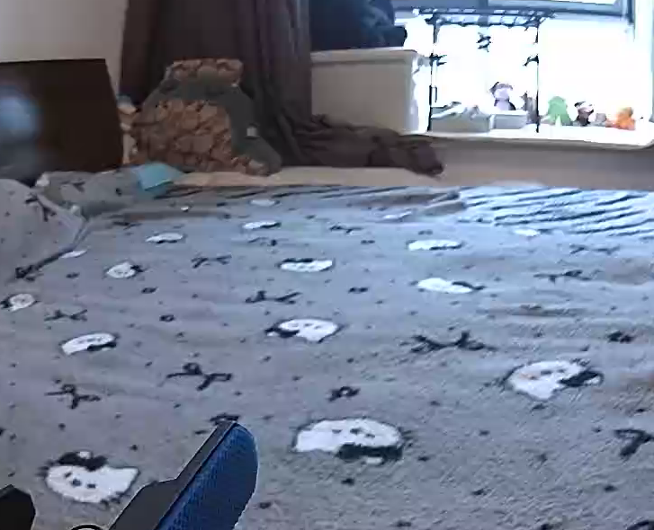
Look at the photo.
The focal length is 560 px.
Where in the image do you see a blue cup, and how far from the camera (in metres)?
not in view

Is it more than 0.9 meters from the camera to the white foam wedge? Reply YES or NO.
not in view

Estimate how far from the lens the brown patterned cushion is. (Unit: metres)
1.9 meters

